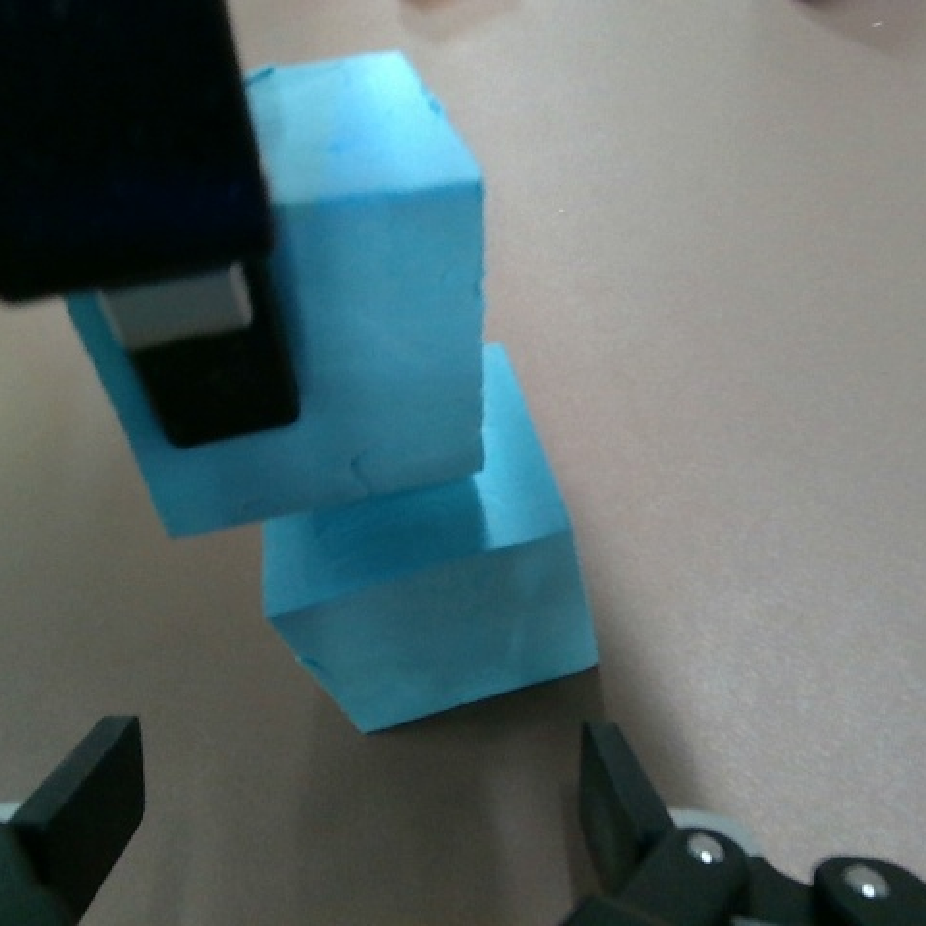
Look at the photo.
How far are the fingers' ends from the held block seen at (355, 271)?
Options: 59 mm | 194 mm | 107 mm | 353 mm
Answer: 107 mm
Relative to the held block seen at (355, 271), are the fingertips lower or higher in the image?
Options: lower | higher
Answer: lower
